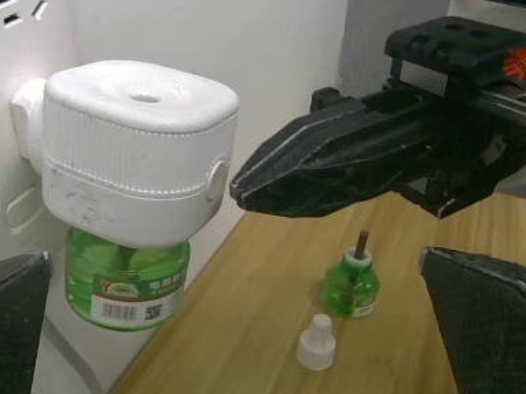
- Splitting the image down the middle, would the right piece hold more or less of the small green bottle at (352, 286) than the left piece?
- More.
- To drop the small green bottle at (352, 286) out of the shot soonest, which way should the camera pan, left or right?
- Left.
